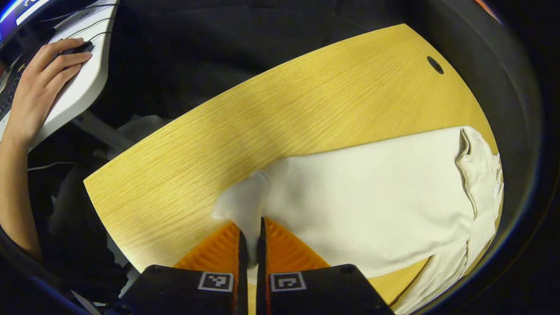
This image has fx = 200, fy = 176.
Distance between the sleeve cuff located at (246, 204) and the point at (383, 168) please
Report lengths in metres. 0.143 m
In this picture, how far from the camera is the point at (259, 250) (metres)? 0.105 m
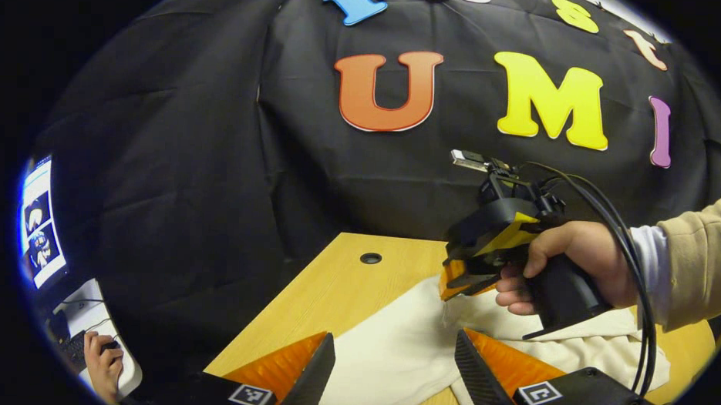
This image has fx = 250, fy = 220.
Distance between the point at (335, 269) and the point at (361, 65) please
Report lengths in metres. 0.643 m
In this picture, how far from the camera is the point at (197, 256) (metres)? 0.650 m
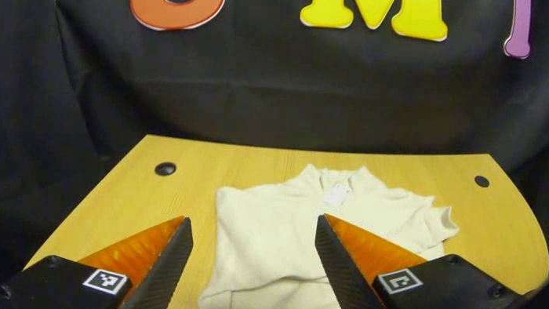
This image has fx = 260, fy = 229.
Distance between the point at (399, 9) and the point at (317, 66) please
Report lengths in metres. 0.259 m
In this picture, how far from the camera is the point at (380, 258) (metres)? 0.101 m
